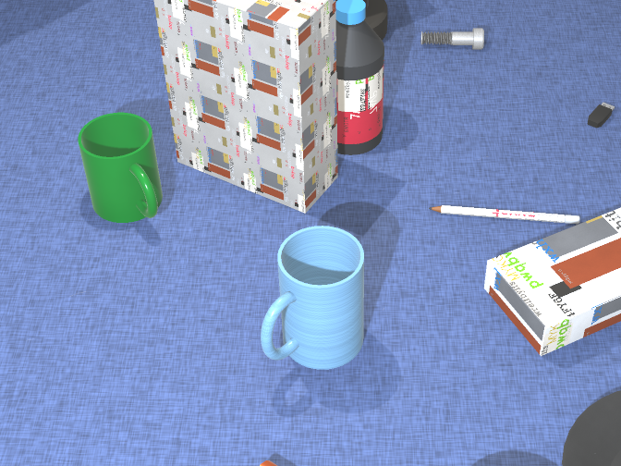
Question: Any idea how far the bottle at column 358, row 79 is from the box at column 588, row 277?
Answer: Around 305 mm.

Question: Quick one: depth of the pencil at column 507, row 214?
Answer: Around 1084 mm.

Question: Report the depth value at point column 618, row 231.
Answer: Around 1017 mm.

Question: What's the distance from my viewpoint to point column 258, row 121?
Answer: Around 1053 mm.

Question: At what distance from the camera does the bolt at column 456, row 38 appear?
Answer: Around 1286 mm.

